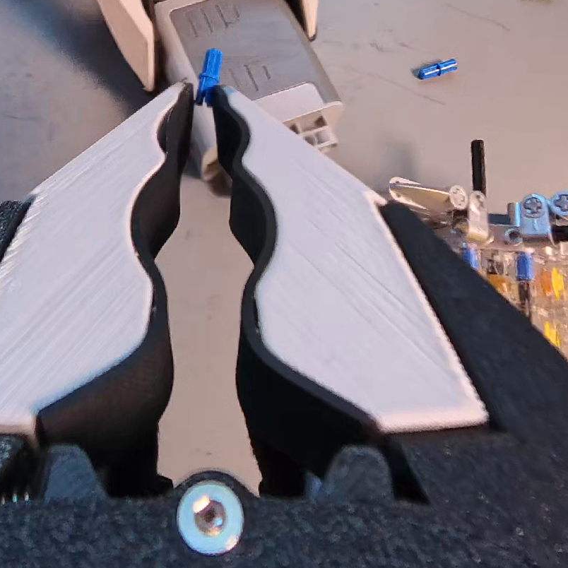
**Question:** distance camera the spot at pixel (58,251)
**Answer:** Roughly 8.4 cm.

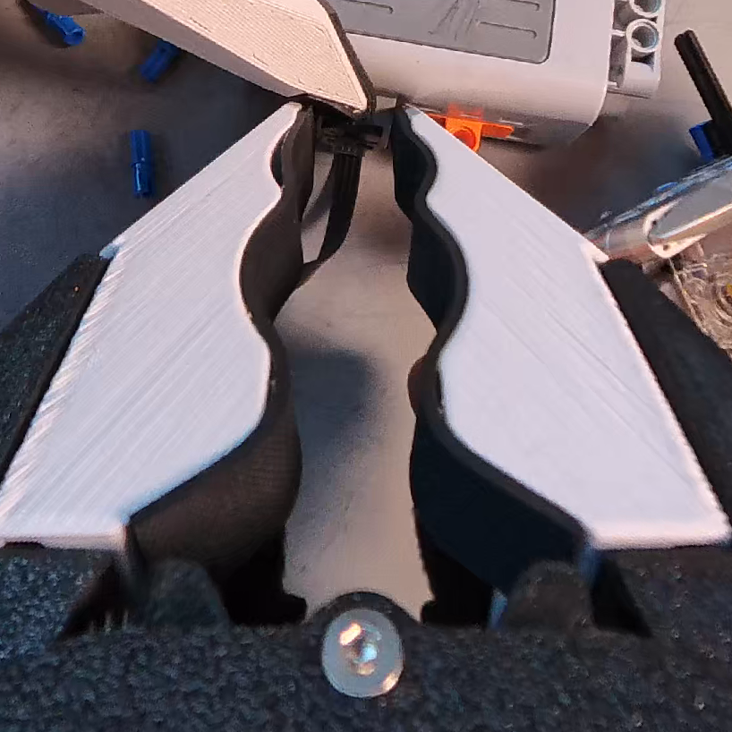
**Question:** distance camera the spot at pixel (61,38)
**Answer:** Roughly 15.7 cm.

